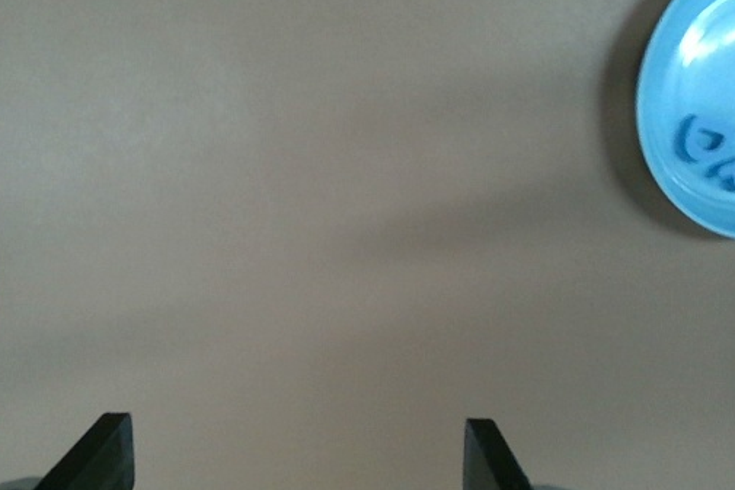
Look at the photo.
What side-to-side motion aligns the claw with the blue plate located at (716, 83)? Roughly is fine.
It's 27 cm right.
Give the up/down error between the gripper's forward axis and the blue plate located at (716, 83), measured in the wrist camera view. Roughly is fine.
14 cm up.
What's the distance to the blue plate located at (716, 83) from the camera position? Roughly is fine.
Its depth is about 37 cm.
